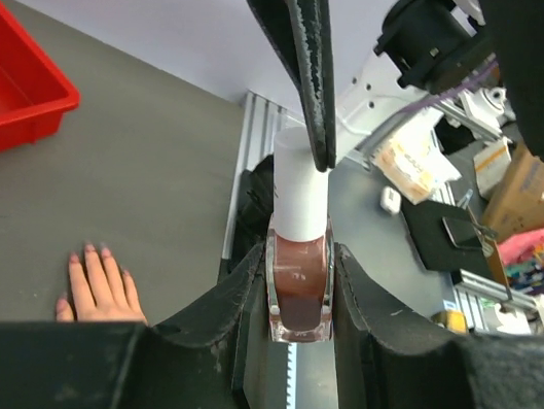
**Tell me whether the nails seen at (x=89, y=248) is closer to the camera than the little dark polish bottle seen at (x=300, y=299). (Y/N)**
N

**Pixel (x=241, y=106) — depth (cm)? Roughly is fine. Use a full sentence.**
The camera is separated from pixel (x=241, y=106) by 84 centimeters.

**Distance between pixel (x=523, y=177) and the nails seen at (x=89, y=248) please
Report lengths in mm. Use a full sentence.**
A string stretched from pixel (x=523, y=177) to the nails seen at (x=89, y=248) would measure 2850 millimeters.

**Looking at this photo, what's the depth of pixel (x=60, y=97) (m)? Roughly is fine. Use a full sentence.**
From where the picture was taken, pixel (x=60, y=97) is about 0.53 meters away.

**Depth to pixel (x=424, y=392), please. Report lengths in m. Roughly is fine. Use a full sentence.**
The z-distance from the camera to pixel (x=424, y=392) is 0.04 meters.

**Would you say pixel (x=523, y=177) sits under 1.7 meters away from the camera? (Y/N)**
N

